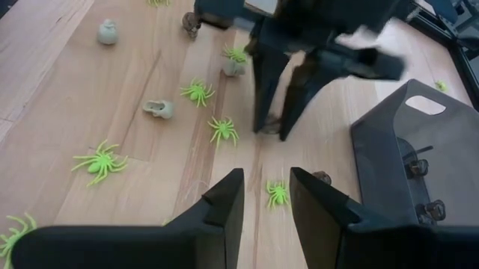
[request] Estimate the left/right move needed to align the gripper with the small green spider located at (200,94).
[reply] 5.0 centimetres to the left, more or less.
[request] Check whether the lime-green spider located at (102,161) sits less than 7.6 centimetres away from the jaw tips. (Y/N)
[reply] N
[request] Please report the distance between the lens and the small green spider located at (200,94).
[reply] Somewhere near 23.2 centimetres.
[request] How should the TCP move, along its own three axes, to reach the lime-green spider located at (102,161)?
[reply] It's 11.0 centimetres to the left, 2.3 centimetres down and 5.9 centimetres forward in the gripper's frame.
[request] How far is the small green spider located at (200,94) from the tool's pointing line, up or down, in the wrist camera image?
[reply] Moving 1.1 centimetres up aligns it.
